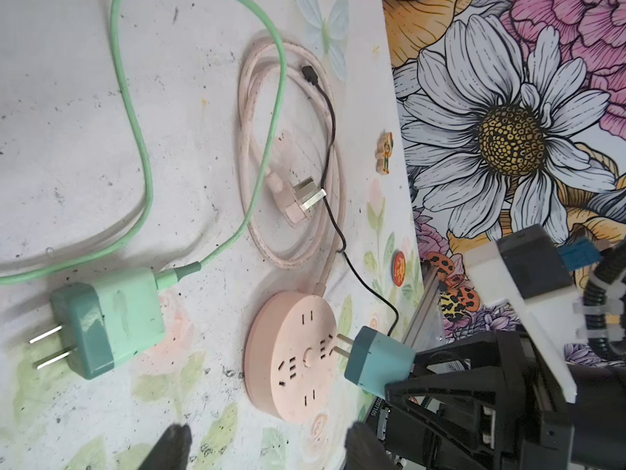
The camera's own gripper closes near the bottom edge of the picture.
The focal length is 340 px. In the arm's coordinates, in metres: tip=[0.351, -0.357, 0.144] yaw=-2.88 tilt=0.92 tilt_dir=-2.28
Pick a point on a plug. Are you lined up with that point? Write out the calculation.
Plug: at (107, 314)
Going straight down, the gripper lands at: (106, 365)
Error right in the image ≈ 0.001 m
Error up in the image ≈ 0.024 m
Image right, in the arm's axes = (cos(yaw), sin(yaw)) = (cos(-2.88), sin(-2.88)) = (-0.966, -0.259)
Image up, in the arm's axes = (-sin(yaw), cos(yaw)) = (0.259, -0.966)
Move = error right * image right + error up * image up = 0.001 * (-0.966, -0.259) + 0.024 * (0.259, -0.966) = (0.005, -0.023) m
New position = tip + move = (0.351, -0.357) + (0.005, -0.023) = (0.356, -0.380) m
Distance to move = sqrt(0.005^2 + (-0.023)^2) = 0.024 m
Lined up (within 0.02 m)? 0.024 >= 0.02, so no
